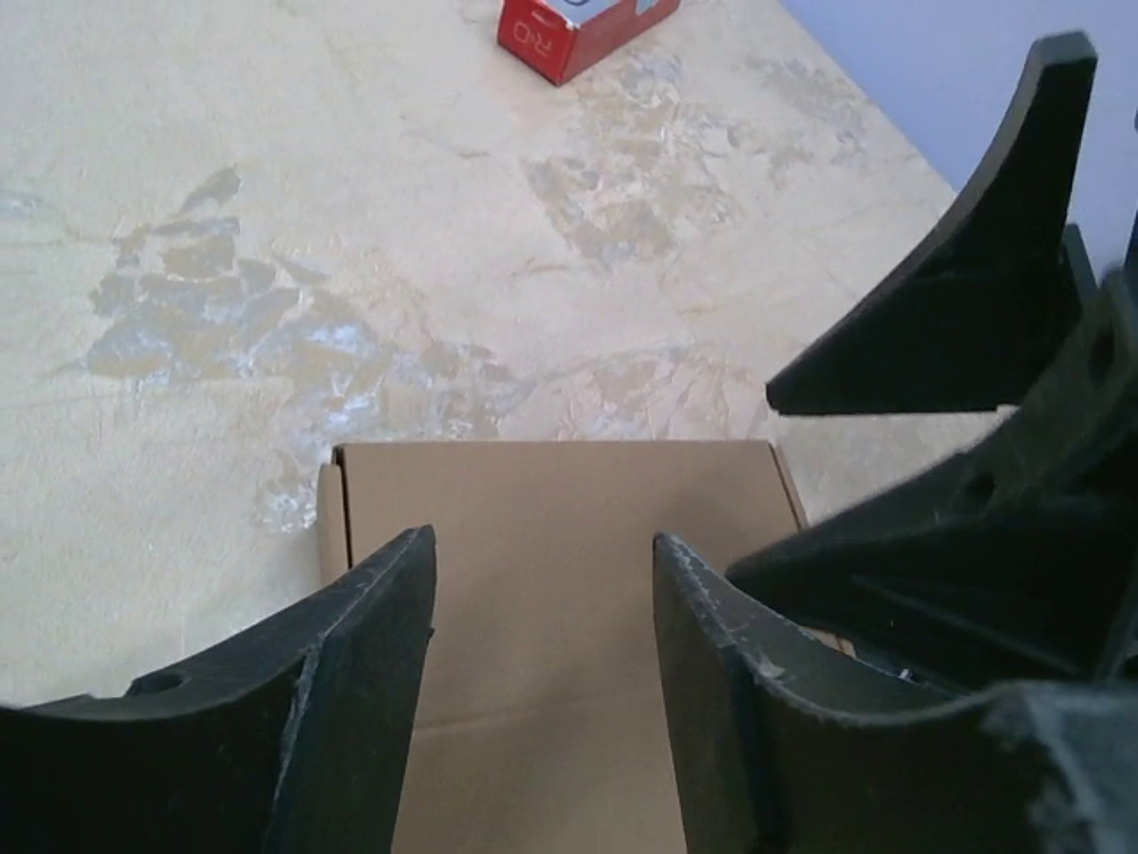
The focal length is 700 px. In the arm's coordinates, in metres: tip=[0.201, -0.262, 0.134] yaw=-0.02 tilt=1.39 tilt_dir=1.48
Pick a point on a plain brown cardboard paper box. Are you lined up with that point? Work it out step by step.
Plain brown cardboard paper box: at (539, 748)
Where the gripper would land if lowered vertically: (463, 631)
Offset right in the image ~ 0.025 m
Offset up in the image ~ -0.031 m
Image right, in the arm's axes = (cos(yaw), sin(yaw)) = (cos(-0.02), sin(-0.02)) = (1.000, -0.020)
Image up, in the arm's axes = (-sin(yaw), cos(yaw)) = (0.020, 1.000)
Move = offset right * image right + offset up * image up = 0.025 * (1.000, -0.020) + (-0.031) * (0.020, 1.000) = (0.024, -0.032) m
Goal = tip + move = (0.201, -0.262) + (0.024, -0.032) = (0.225, -0.294) m
Distance to move = sqrt(0.024**2 + (-0.032)**2) = 0.040 m
Lined up (within 0.02 m)? 0.040 >= 0.02, so no
